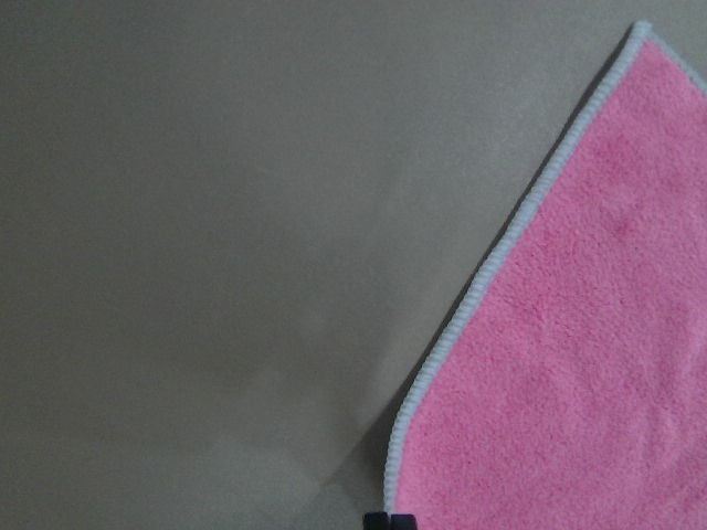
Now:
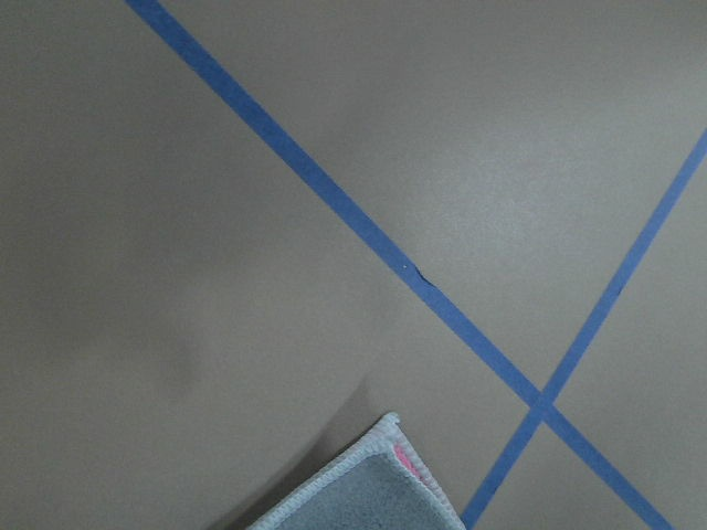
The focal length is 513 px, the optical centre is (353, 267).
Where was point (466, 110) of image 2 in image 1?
out of view
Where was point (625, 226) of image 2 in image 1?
out of view
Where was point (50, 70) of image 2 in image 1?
out of view
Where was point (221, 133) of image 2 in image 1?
out of view
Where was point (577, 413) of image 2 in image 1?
out of view
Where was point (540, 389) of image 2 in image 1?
out of view
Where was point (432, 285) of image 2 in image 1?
out of view
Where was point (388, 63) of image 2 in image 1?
out of view
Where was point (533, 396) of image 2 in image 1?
out of view
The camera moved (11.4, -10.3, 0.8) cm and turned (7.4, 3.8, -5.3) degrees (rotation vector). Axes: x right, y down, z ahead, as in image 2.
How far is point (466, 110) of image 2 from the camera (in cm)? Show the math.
In image 1: out of view, so can't triangulate
Depth: about 26.1 cm
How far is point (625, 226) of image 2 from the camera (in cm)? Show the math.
In image 1: out of view, so can't triangulate
Depth: about 29.7 cm
